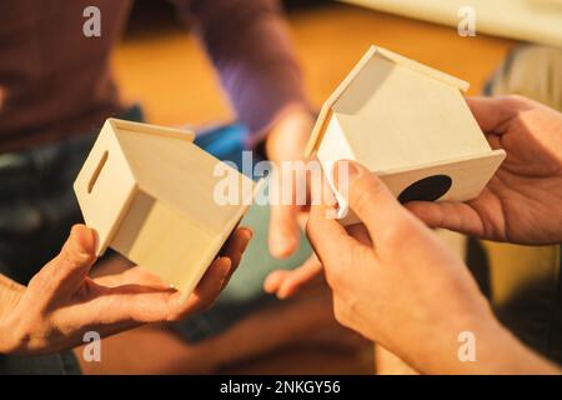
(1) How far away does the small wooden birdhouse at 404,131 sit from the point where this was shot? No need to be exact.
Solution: 18 inches or so.
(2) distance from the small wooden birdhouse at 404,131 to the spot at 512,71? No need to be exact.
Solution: It comes to 8 inches.
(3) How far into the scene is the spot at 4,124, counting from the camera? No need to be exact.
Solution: Maybe 24 inches.
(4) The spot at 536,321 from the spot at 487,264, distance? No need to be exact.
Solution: roughly 2 inches
